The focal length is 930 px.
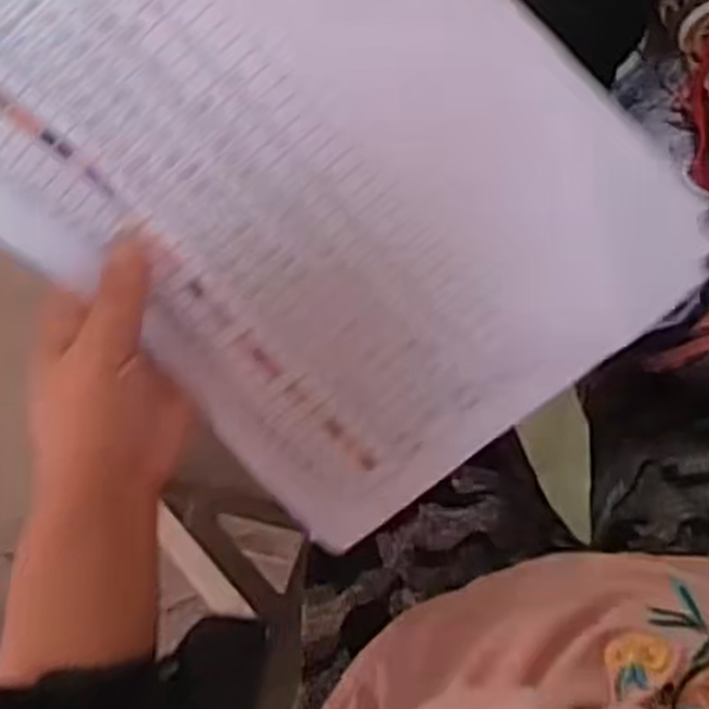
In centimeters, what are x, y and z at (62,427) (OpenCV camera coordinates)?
(-11.3, 2.5, 39.1)

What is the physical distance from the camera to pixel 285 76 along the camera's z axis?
355 mm

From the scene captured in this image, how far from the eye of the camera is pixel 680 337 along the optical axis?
616 millimetres

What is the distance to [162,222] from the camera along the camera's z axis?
1.261 ft

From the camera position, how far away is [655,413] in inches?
28.67

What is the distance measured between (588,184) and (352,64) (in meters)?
0.108

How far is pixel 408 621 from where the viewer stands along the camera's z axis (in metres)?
0.479

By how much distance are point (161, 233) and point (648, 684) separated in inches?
10.74

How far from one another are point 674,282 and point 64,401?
0.251 metres

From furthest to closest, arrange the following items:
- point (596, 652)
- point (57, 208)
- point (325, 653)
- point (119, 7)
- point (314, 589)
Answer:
point (314, 589)
point (325, 653)
point (596, 652)
point (57, 208)
point (119, 7)

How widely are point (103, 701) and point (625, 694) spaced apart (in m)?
0.205

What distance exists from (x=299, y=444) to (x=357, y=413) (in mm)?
30

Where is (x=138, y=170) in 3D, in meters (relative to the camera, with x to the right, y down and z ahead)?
(-0.086, -0.075, 0.376)

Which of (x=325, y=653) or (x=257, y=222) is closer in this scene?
(x=257, y=222)

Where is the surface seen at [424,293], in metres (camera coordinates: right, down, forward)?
(0.030, -0.027, 0.395)

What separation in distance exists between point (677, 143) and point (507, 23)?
0.238m

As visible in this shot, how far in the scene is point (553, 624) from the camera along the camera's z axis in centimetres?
43.6

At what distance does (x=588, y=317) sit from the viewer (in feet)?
1.287

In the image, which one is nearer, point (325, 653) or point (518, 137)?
point (518, 137)

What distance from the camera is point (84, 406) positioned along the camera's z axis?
1.287 ft

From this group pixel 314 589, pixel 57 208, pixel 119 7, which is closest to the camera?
pixel 119 7

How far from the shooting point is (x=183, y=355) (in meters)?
0.411
